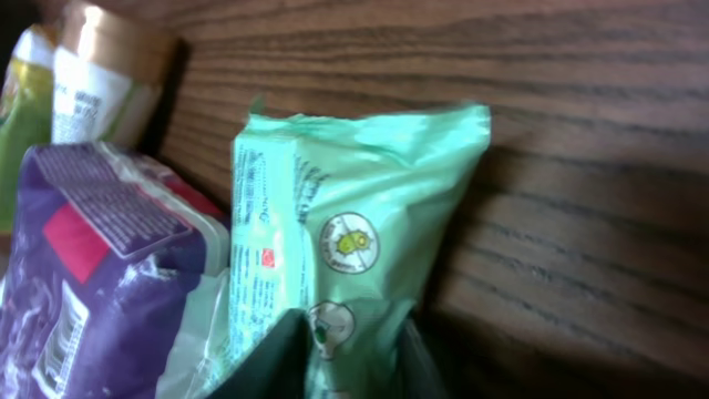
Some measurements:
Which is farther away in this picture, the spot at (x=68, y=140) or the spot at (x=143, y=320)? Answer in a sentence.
That's the spot at (x=68, y=140).

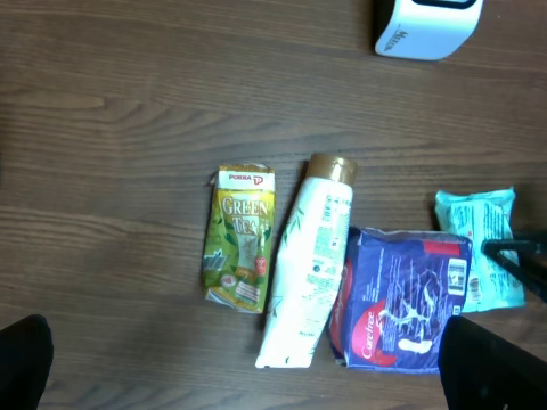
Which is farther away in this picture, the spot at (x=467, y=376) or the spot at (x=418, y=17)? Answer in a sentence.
That's the spot at (x=418, y=17).

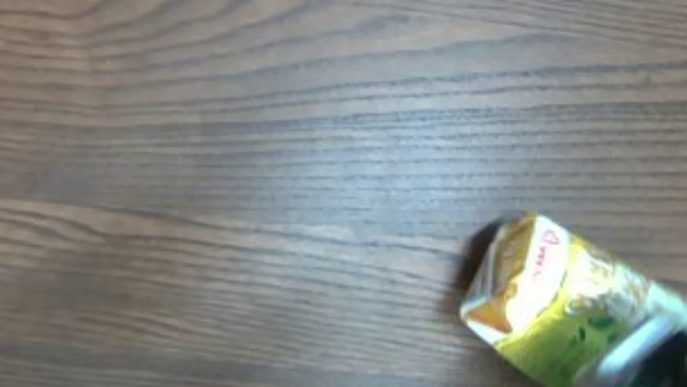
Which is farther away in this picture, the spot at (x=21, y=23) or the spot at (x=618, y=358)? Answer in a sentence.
That's the spot at (x=21, y=23).

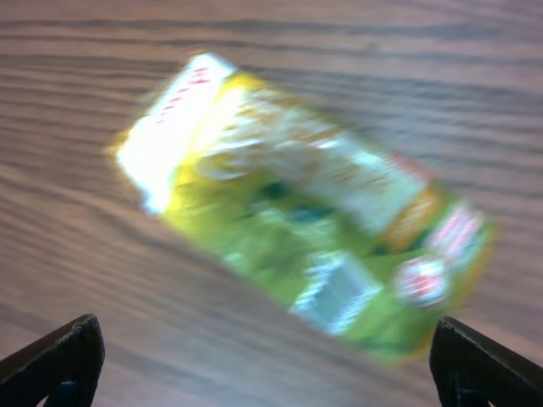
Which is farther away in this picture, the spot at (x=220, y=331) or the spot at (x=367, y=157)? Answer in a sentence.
That's the spot at (x=220, y=331).

